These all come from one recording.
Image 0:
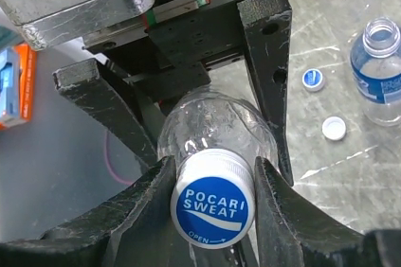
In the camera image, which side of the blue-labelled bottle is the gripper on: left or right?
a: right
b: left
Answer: b
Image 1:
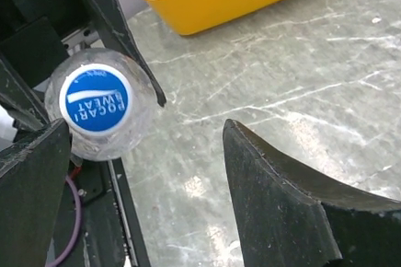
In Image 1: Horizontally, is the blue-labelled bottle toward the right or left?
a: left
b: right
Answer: a
